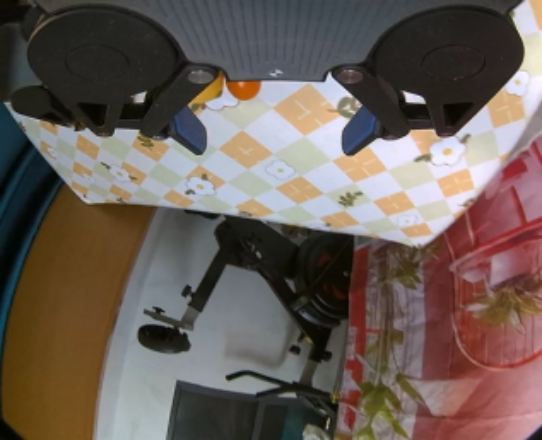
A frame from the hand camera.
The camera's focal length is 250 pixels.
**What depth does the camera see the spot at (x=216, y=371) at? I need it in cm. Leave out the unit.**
103.2

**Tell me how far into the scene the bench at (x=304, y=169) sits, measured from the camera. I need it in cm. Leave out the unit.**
35.3

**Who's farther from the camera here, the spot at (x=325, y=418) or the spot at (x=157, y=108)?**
spot at (x=325, y=418)

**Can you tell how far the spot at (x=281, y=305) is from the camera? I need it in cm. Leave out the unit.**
132.3

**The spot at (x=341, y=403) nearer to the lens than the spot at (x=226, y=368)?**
Yes.

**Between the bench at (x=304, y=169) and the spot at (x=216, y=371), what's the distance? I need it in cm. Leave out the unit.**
113.0

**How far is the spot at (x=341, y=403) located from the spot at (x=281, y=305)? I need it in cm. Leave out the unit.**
64.6

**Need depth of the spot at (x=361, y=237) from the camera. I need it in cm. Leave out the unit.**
116.6

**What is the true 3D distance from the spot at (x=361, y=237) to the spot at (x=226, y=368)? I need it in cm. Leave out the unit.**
92.4

